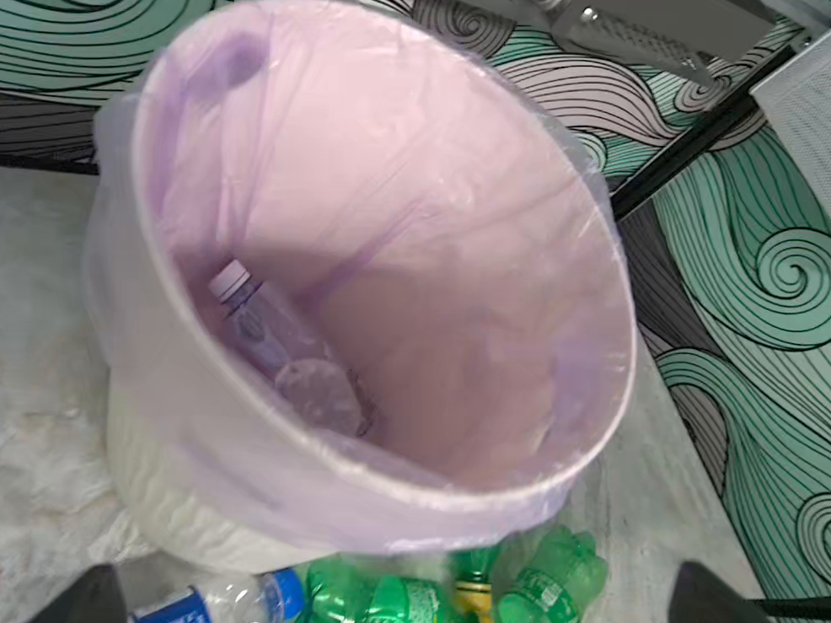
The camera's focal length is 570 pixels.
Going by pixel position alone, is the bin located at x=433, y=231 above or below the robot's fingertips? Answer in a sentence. In the frame, the bin located at x=433, y=231 is above the robot's fingertips.
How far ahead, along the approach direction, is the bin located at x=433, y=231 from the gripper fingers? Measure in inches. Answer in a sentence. The fingertips would draw level with the bin located at x=433, y=231 after a forward move of 13.0 in.
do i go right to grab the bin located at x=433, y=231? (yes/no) yes
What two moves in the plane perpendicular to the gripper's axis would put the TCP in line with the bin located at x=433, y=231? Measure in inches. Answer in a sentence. The in-plane displacement from the gripper axis to the bin located at x=433, y=231 amounts to 1.3 in right and 3.3 in down.
